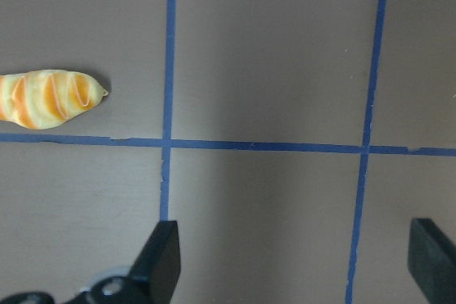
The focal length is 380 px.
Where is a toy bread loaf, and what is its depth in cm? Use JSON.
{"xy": [36, 100], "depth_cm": 39.4}
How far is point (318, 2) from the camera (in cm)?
44.2
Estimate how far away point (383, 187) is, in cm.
48.4
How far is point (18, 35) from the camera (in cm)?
41.8
